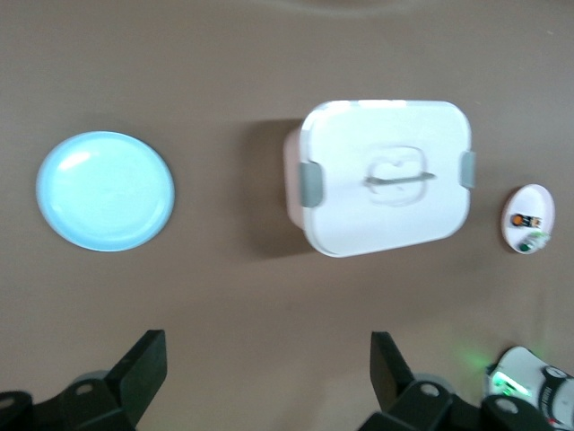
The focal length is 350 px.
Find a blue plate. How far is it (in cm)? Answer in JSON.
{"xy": [104, 186], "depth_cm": 54.6}
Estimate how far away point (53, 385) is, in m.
0.56
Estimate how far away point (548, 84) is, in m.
0.89
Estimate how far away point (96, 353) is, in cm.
57.6
